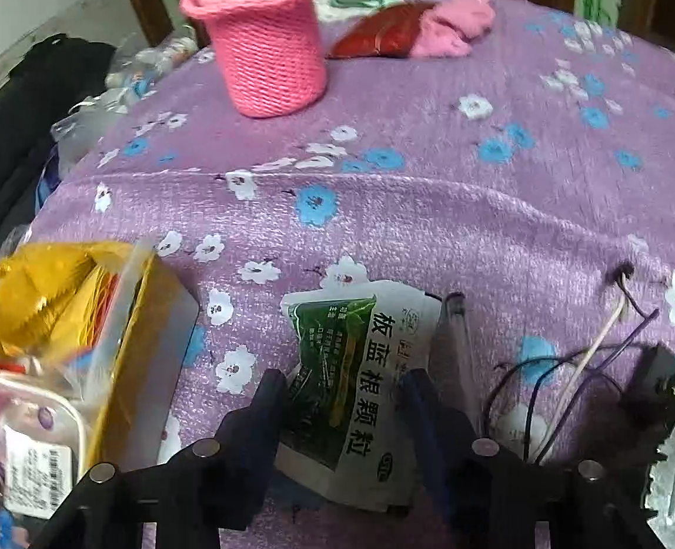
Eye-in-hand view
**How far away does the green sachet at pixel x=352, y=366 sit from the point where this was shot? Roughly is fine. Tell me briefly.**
13 cm or so.

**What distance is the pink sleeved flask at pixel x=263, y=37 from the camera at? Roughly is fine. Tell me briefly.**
Depth: 19 cm.

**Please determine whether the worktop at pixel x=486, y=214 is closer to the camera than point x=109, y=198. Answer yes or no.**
Yes.

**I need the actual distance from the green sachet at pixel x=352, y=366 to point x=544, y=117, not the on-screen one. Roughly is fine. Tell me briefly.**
Around 21 cm.

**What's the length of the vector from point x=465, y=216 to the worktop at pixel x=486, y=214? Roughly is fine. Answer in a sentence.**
I'd say 1 cm.

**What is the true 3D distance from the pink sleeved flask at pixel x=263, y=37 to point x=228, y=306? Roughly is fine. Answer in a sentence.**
That's roughly 17 cm.

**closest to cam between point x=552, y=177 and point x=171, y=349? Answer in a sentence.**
That's point x=171, y=349.

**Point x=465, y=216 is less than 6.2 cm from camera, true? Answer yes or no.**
No.

